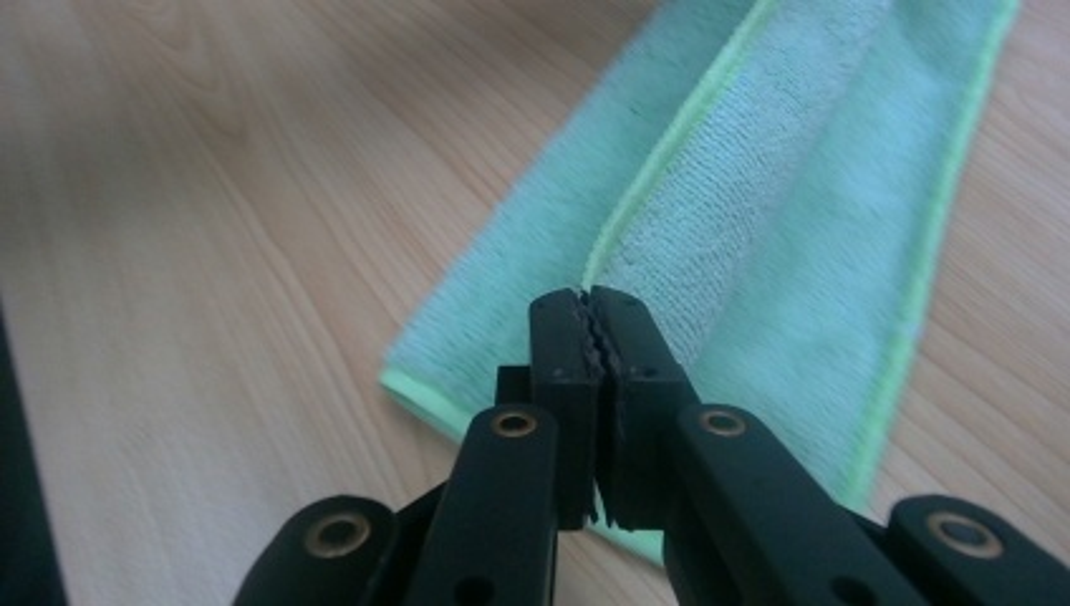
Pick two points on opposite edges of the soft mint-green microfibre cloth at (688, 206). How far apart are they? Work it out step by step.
True span ≈ 13.1 cm
Edges: (538, 162), (930, 277)
Apparent span = sqrt((930 - 538)^2 + (277 - 162)^2) = 409 px
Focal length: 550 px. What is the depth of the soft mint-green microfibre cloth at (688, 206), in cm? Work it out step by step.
Distance = focal length * true span / apparent span = 550 * 13.1 / 409 = 17.6 cm
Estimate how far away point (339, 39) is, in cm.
24.9
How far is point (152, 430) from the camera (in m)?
0.162
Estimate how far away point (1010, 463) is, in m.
0.137
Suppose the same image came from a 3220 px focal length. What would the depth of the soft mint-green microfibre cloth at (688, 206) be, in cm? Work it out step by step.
Distance = focal length * true span / apparent span = 3220 * 13.1 / 409 = 103.1 cm
